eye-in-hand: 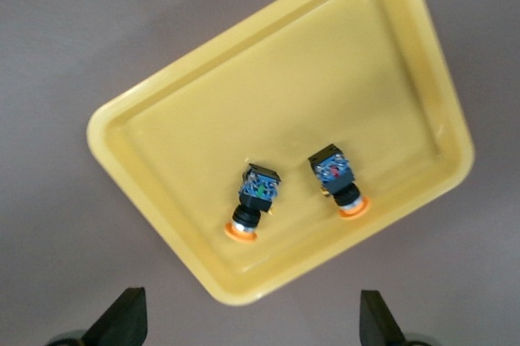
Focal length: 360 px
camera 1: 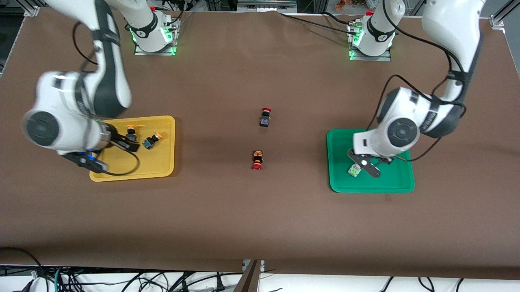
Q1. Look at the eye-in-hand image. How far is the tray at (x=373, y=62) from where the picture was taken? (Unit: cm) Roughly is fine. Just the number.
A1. 37

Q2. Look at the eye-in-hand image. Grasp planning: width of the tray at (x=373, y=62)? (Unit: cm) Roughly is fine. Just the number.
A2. 34

